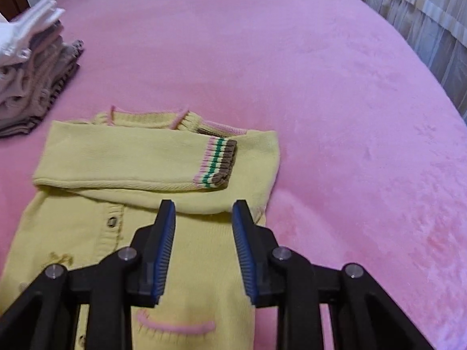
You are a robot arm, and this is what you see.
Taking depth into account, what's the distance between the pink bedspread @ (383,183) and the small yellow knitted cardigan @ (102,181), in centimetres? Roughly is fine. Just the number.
34
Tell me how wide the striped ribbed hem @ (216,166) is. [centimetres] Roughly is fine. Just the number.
3
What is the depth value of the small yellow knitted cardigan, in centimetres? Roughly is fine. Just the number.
27
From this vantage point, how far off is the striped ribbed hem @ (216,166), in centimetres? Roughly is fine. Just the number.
27
